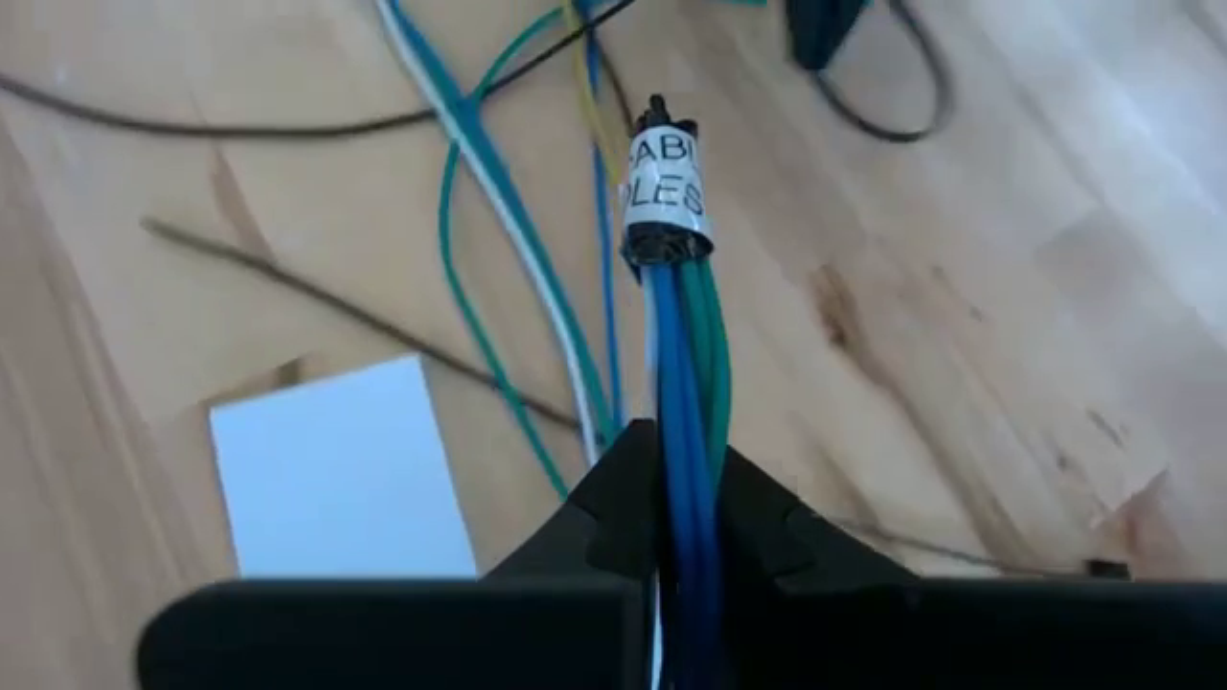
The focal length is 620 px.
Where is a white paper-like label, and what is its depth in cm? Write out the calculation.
Pixel: (662, 190)
Opposite edges: (627, 182), (700, 182)
Span in pixels = 700 - 627 = 73 px
Real span ~ 1.0 cm
Depth = focal length * real span / span in pixels = 620 * 1.0 / 73 = 8.5 cm
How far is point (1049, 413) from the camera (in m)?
0.199
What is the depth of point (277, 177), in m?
0.175
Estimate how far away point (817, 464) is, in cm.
17.8
